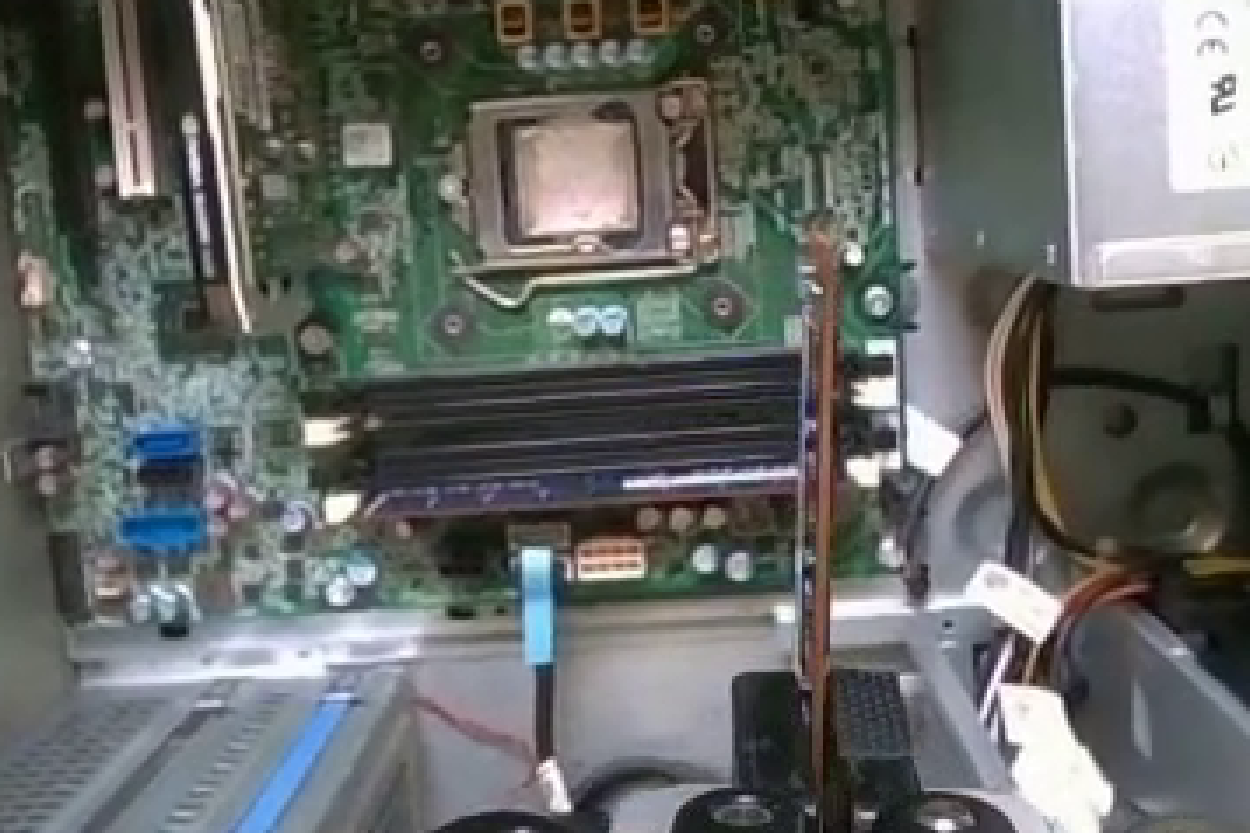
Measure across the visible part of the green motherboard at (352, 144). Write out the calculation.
Real size ≈ 24.3 cm
Opposite edges: (9, 164), (890, 115)
Size in pixels = √((890 − 9)² + (164 − 115)²) = 882 px
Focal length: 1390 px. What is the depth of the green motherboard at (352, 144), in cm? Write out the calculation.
Depth = focal length × real size / size in pixels = 1390 × 24.3 / 882 = 38.3 cm
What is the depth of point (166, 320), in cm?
38.4
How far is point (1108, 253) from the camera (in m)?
0.245
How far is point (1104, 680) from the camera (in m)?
0.371
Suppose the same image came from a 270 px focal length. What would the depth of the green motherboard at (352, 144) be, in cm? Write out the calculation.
Depth = focal length × real size / size in pixels = 270 × 24.3 / 882 = 7.4 cm
